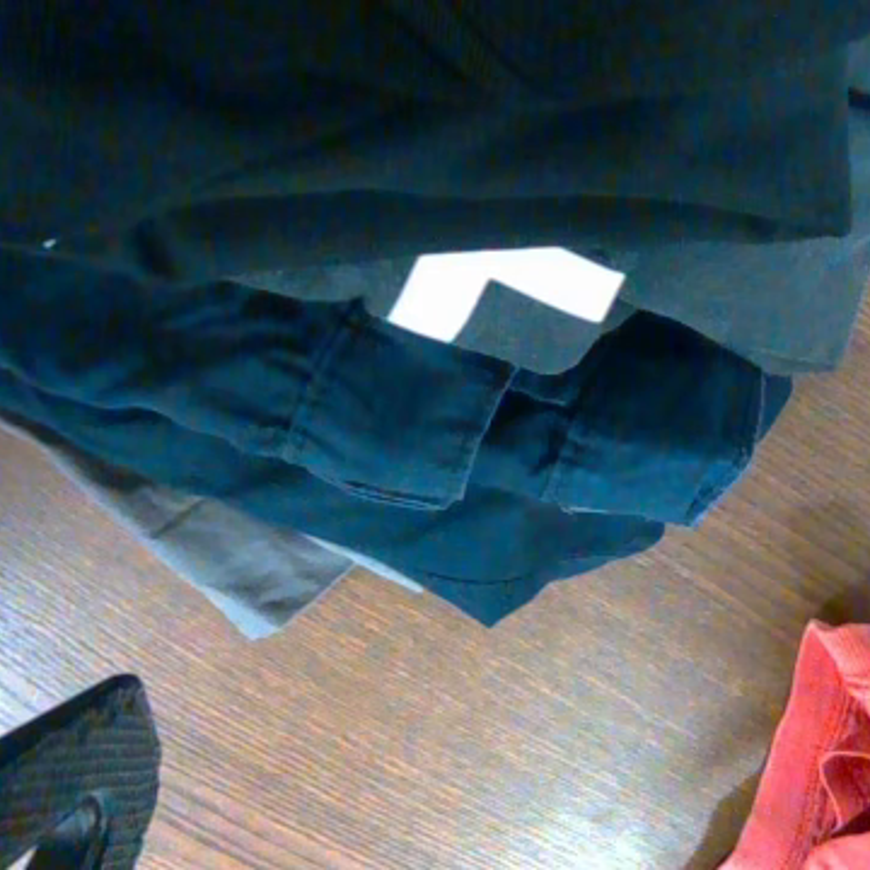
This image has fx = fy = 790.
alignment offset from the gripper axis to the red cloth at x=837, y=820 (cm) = right 9.7 / down 15.3
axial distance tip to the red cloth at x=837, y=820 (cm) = 10.3
